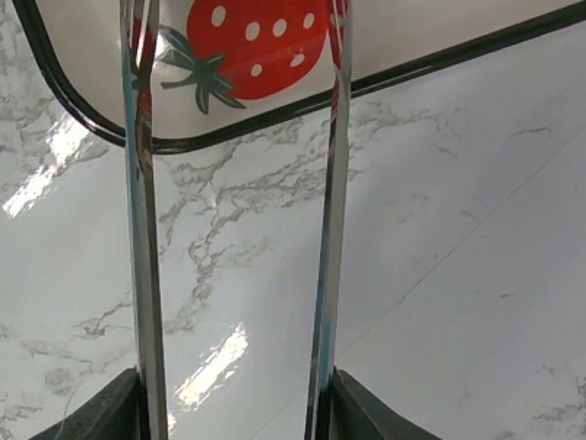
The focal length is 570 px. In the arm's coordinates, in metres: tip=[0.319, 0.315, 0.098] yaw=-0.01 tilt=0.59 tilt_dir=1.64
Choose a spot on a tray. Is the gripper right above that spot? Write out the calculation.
Tray: pixel (241, 54)
Spot straight below the gripper: (246, 299)
Offset right in the image ≈ -0.002 m
Offset up in the image ≈ 0.090 m
Image right, in the arm's axes = (cos(yaw), sin(yaw)) = (cos(-0.01), sin(-0.01)) = (1.000, -0.010)
Image up, in the arm's axes = (-sin(yaw), cos(yaw)) = (0.010, 1.000)
Move = offset right × image right + offset up × image up = -0.002 × (1.000, -0.010) + 0.090 × (0.010, 1.000) = (-0.001, 0.090) m
New position = tip + move = (0.319, 0.315) + (-0.001, 0.090) = (0.318, 0.405) m
Distance to move = √((-0.001)² + 0.090²) = 0.090 m
Lined up (within 0.02 m)? 0.090 ≥ 0.02, so no
